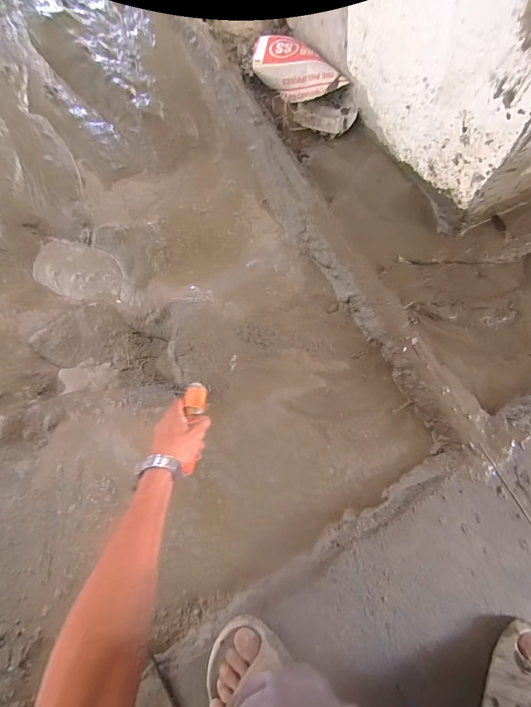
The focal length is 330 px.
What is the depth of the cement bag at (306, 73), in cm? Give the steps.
Opposite edges: (257, 39), (325, 95)
True span ~ 20.6 cm
Span in pixels = sqrt((325 - 257)**2 + (95 - 39)**2) = 88 px
Depth = focal length * true span / span in pixels = 330 * 20.6 / 88 = 77.3 cm
